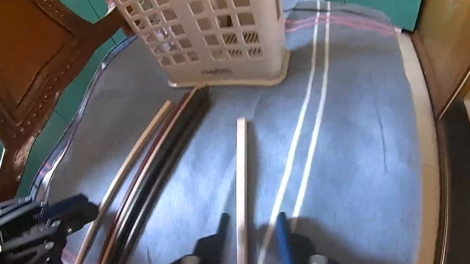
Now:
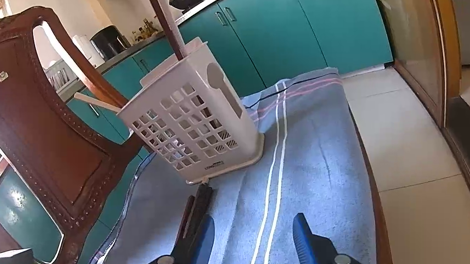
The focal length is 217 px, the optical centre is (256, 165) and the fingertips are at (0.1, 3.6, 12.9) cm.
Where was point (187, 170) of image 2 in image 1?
[176, 68]
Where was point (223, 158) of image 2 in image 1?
[233, 66]
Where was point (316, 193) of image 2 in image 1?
[364, 168]
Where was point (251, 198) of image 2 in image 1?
[267, 136]
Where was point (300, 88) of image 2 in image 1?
[348, 18]
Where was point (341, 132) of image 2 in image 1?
[403, 101]
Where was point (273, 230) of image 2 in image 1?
[301, 197]
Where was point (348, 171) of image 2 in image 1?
[408, 160]
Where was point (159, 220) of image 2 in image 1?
[123, 126]
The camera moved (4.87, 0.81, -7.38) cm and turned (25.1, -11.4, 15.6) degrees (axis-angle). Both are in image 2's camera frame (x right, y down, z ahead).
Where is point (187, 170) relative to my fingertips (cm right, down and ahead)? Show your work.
In image 1: (176, 68)
Lens distortion: too large to triangulate
Estimated depth ≈ 30.6 cm
Right of the camera ≈ -9.9 cm
Down from the camera ≈ 0.7 cm
From the fingertips = (right, down, depth) - fingertips = (-9.9, 0.7, 30.6) - (0.1, 3.6, 12.9) = (-10.0, -2.9, 17.7) cm
Between the fingers? no
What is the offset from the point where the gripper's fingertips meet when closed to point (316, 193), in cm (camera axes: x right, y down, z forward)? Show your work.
In image 1: (364, 168)
Lens distortion: noticeable, but triangulation still works here
Without the rotation = (364, 168) rotated by (-25.1, 11.4, -15.6) degrees = (448, 232)
Shift in x = 448 - 316 = 132 px
Pixels from centre = 448 - 256 = 192 px
Depth = (focal length × move right - pixels from centre × move ahead) / shift = (217 × 4.87 - 192 × (-7.38)) / 132 = (1056.79 - (-1416.96)) / 132 = 2473.75 / 132 = 18.7 cm
Right of the camera ≈ 5.4 cm
Down from the camera ≈ 2.5 cm
From the fingertips = (right, down, depth) - fingertips = (5.4, 2.5, 18.7) - (0.1, 3.6, 12.9) = (5.3, -1.1, 5.8) cm
Between the fingers? no
